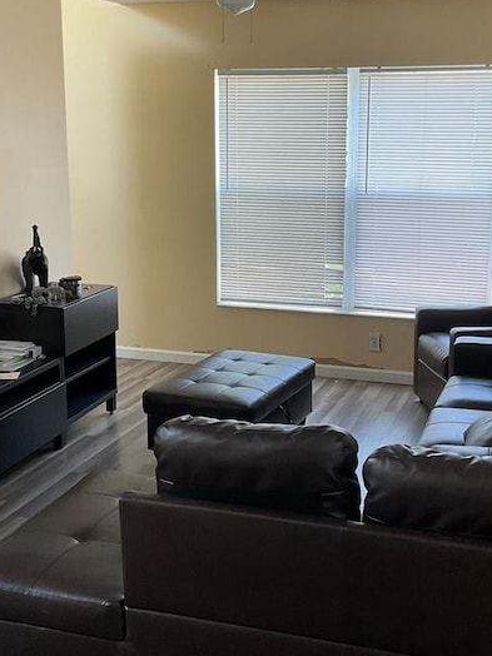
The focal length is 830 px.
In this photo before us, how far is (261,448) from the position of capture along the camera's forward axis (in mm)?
2113

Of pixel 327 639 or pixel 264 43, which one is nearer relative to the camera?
pixel 327 639

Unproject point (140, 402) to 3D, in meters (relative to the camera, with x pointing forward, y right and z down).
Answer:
(5.17, -0.64, 0.45)

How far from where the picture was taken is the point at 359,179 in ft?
17.6

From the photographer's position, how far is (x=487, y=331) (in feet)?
14.1

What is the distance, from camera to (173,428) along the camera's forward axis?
2243mm

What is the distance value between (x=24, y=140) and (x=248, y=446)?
10.1ft

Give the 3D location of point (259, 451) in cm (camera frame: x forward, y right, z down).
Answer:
(211, 4, 31)

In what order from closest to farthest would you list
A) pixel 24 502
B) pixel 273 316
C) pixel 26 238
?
pixel 24 502, pixel 26 238, pixel 273 316

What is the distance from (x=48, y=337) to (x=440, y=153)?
8.68 feet

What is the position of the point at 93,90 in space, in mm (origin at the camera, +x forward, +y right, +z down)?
(5813, -1062, -1655)

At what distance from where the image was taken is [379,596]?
2.00 meters

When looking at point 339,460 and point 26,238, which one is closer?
point 339,460

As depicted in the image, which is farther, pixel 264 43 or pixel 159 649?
pixel 264 43

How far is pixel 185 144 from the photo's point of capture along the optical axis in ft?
18.6

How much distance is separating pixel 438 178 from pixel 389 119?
49 centimetres

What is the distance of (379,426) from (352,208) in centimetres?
152

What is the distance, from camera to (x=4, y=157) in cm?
447

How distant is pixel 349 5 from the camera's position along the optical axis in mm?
5119

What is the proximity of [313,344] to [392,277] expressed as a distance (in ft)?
2.36

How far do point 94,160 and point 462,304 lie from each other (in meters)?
2.76

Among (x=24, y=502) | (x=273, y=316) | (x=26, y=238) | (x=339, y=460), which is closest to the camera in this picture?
(x=339, y=460)

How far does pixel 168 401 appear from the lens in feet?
13.0
